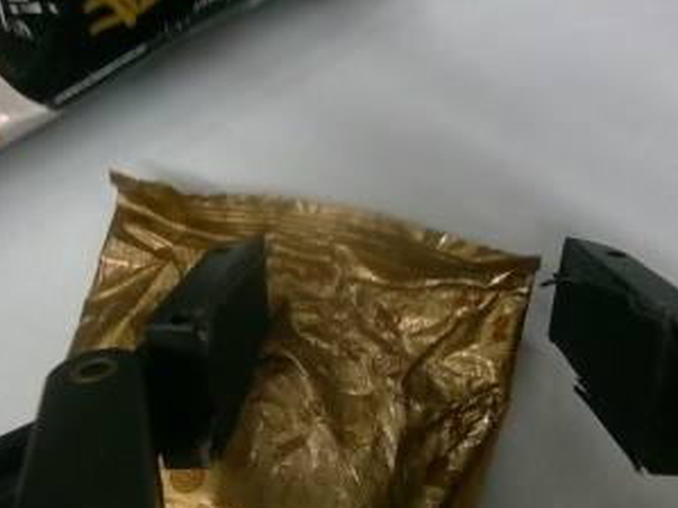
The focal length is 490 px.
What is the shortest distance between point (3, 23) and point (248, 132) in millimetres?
59

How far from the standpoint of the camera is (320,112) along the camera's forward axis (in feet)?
0.425

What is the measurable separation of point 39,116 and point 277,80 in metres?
0.056

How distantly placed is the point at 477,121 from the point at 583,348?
65 millimetres

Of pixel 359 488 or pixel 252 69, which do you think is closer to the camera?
pixel 359 488

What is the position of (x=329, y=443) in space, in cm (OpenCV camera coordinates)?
(-0.2, 3.5, 9.1)

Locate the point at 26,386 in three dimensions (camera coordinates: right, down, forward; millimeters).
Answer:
(-76, 32, 123)

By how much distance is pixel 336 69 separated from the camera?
132 millimetres

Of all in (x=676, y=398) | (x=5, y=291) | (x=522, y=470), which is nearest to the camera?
(x=676, y=398)

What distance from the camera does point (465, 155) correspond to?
12.3 cm

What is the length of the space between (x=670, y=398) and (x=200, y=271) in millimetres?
70

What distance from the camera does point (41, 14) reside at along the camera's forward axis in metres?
0.117

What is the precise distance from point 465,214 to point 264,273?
2.24 inches

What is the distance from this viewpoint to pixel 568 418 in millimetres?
109

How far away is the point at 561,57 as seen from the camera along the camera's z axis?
0.126 m

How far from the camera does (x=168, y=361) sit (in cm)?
6.6

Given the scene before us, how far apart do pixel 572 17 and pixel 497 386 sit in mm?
102

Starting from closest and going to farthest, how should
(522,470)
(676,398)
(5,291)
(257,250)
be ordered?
(676,398), (257,250), (522,470), (5,291)

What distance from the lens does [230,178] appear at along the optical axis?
0.421 ft

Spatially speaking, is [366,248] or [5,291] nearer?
[366,248]

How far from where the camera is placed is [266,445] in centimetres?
7.8

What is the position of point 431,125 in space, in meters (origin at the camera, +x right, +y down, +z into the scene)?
(0.024, -0.033, 0.126)

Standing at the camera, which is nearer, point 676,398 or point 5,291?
point 676,398
